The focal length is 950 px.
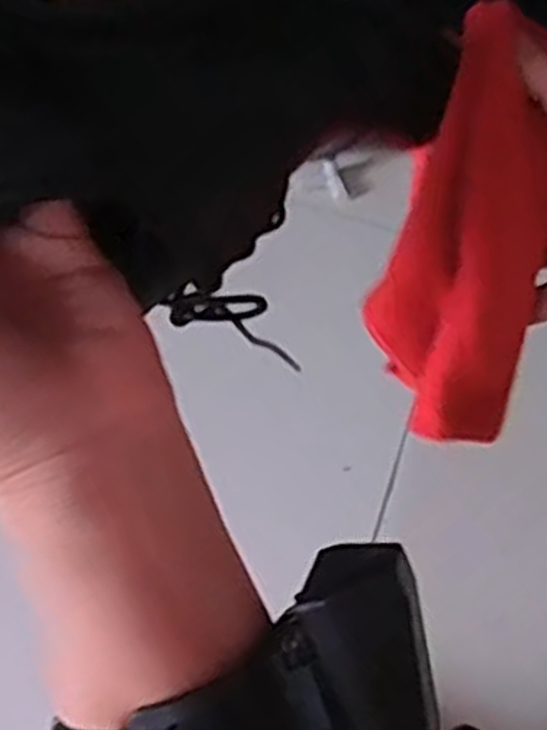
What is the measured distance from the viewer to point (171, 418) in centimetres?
28.9

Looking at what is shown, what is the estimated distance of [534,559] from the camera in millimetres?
783

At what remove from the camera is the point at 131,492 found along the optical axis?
10.66 inches

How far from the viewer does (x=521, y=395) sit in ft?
2.543

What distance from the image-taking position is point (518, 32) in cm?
41.0

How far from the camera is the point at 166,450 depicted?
0.924ft

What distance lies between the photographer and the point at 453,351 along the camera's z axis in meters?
0.405

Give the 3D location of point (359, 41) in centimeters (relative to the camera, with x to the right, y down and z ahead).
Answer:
(3.5, -12.8, 38.4)

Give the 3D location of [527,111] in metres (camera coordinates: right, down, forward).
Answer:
(0.109, -0.109, 0.403)

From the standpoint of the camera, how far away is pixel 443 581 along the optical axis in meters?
0.786

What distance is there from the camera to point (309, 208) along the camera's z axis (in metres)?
0.847

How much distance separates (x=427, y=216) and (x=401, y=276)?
0.093ft

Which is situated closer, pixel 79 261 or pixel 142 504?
pixel 142 504

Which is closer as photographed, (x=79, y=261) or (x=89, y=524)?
(x=89, y=524)

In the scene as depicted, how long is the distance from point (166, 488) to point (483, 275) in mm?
188

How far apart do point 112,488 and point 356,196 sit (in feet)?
2.004

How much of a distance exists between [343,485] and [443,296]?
40.0 centimetres

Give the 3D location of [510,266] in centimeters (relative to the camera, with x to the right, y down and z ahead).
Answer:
(10.4, -4.3, 40.8)

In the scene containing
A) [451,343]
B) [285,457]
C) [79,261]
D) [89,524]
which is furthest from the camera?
[285,457]

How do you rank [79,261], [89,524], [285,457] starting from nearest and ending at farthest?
1. [89,524]
2. [79,261]
3. [285,457]

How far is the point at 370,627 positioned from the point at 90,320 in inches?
4.73

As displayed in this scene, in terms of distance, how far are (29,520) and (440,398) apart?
203 millimetres
